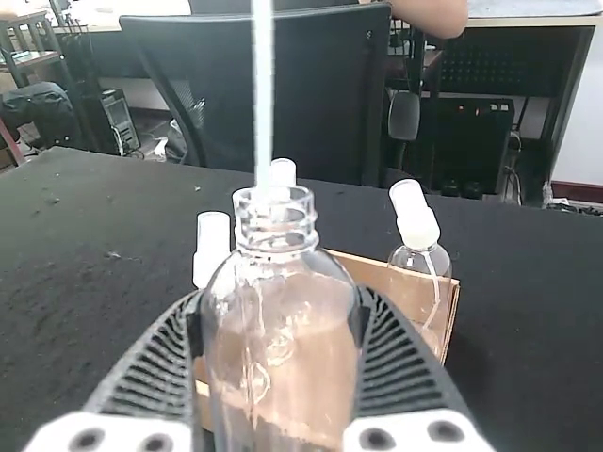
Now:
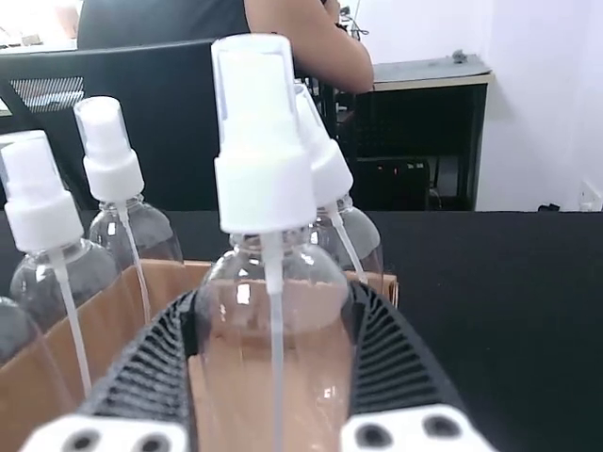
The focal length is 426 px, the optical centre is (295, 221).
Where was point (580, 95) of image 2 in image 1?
out of view
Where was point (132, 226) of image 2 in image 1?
hidden
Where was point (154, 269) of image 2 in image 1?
hidden
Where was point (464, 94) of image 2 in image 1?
[569, 34]
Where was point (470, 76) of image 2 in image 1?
[577, 17]
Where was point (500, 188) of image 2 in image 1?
[588, 139]
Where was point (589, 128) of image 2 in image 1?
out of view
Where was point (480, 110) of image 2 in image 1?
[582, 54]
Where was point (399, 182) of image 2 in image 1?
[480, 124]
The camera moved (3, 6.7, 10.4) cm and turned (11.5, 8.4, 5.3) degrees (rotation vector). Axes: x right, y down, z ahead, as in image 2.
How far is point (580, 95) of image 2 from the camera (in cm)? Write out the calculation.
Match in image 1: out of view, so can't triangulate
Depth ≈ 133.4 cm
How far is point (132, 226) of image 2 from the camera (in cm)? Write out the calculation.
Match in image 1: hidden, so can't triangulate
Depth ≈ 20.0 cm
